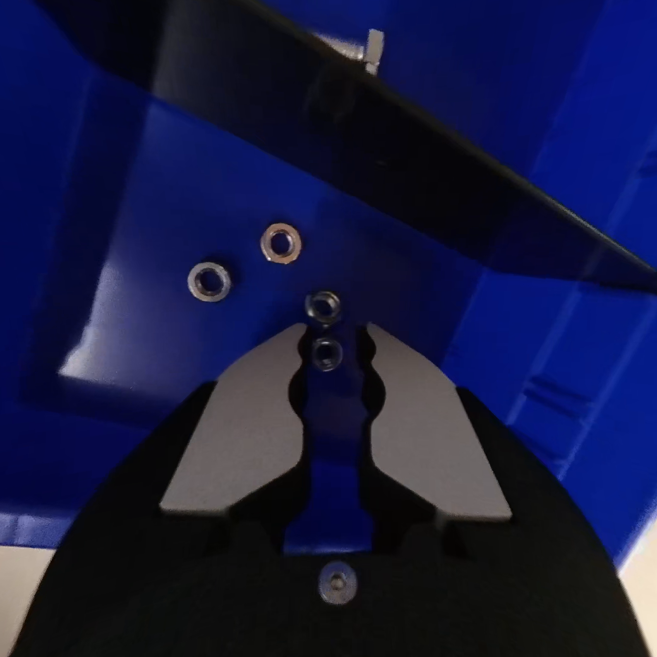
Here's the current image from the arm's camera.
The camera sees point (x=211, y=562) at a depth of 48 mm.
Point (x=373, y=76) and point (x=148, y=452) are 90 mm apart.
The range from the camera to point (x=373, y=76) is 69 mm.
From where the picture was taken, point (x=58, y=396) is about 136 mm away.
Out of point (x=111, y=86) and point (x=487, y=32), closest to the camera is point (x=111, y=86).
